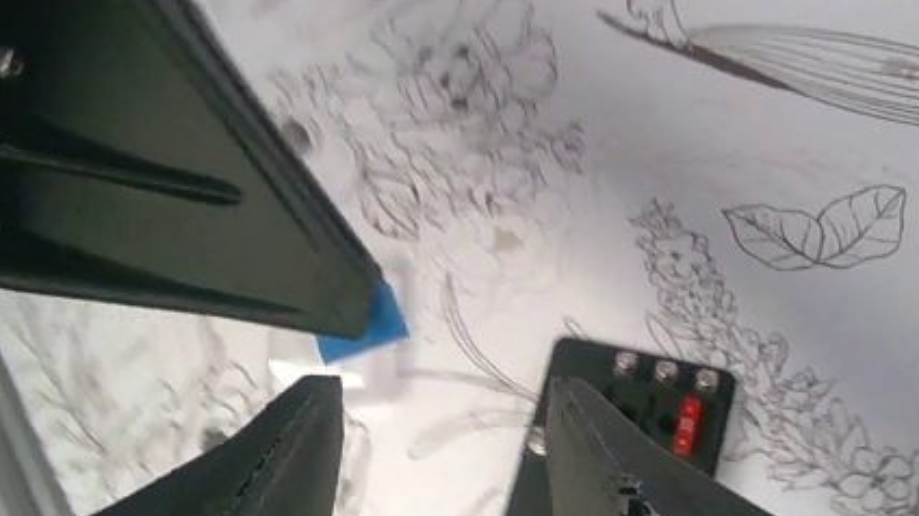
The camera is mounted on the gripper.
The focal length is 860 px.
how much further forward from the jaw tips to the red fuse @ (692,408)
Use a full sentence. The approach depth from the fingertips to the red fuse @ (692,408) is about 7.2 centimeters.
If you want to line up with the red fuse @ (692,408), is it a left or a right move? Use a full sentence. The side of the gripper that the red fuse @ (692,408) is on is the right.
